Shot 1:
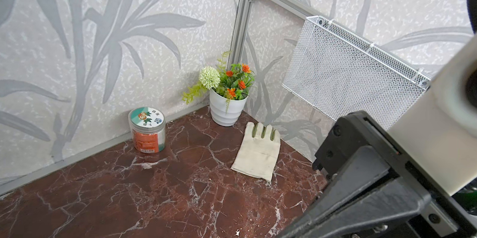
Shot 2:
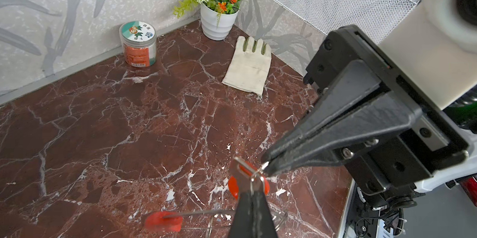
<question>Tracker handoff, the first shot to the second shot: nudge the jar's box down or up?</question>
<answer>up</answer>
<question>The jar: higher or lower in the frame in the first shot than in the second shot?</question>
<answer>lower</answer>
